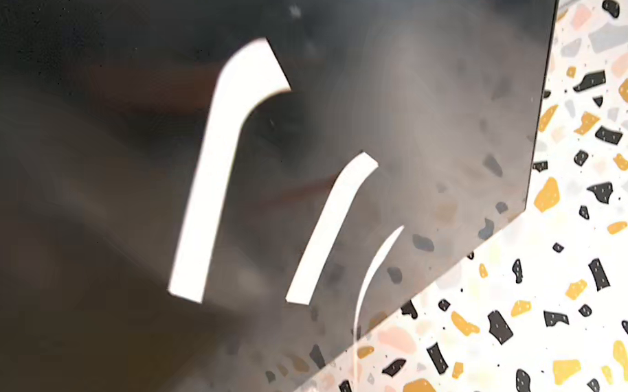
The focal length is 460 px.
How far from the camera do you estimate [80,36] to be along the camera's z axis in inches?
4.60

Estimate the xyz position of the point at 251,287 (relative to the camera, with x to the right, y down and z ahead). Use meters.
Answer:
(-0.033, 0.048, 0.253)

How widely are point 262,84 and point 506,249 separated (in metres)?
0.774

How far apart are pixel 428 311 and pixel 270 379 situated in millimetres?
501

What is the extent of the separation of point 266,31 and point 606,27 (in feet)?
2.882

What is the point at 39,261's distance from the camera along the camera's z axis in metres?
0.156

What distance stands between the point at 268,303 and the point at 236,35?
179 millimetres

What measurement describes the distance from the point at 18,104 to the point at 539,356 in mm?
845

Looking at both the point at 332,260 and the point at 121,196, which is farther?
the point at 332,260

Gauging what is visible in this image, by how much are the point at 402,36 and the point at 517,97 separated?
12.3 cm

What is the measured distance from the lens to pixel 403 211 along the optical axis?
291 mm

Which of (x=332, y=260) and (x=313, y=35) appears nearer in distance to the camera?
(x=313, y=35)

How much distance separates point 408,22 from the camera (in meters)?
0.169

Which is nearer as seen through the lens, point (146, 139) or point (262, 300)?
point (146, 139)

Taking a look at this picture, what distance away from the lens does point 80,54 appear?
0.392 ft

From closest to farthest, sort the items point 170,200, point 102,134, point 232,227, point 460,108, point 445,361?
point 102,134
point 170,200
point 232,227
point 460,108
point 445,361

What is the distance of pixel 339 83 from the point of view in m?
0.172

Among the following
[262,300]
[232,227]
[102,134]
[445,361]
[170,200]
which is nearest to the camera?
[102,134]

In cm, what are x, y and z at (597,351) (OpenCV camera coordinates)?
(49.3, 25.3, 72.7)

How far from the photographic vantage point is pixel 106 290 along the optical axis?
0.185 m

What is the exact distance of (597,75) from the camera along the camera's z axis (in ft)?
2.625

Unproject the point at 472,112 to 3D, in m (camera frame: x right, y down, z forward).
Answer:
(0.085, -0.040, 0.244)

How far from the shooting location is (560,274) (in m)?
0.777
